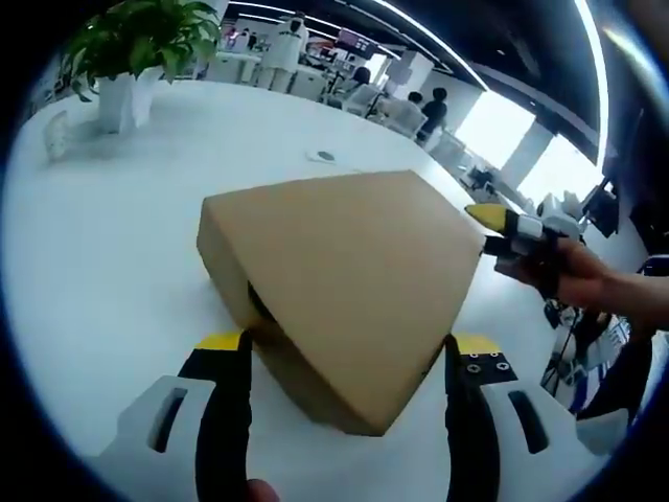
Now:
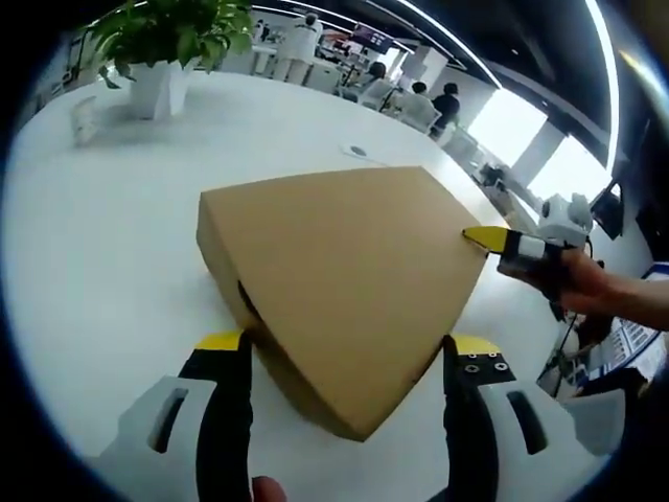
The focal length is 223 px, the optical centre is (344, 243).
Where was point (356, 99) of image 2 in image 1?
[341, 106]
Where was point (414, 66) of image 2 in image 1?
[400, 71]
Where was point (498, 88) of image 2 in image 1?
[484, 90]
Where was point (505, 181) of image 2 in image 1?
[494, 183]
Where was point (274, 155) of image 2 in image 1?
[229, 166]
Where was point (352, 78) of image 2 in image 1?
[337, 85]
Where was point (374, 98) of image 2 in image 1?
[359, 104]
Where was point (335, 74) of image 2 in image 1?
[319, 81]
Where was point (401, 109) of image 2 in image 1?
[388, 115]
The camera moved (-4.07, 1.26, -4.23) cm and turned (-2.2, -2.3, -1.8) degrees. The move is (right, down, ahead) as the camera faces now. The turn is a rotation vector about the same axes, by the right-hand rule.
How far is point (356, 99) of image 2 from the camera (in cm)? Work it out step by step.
In image 1: (341, 106)
Lens distortion: too large to triangulate
Estimated depth ≈ 237.3 cm
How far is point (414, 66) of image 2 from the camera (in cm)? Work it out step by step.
In image 1: (400, 71)
Lens distortion: too large to triangulate
Estimated depth ≈ 270.6 cm
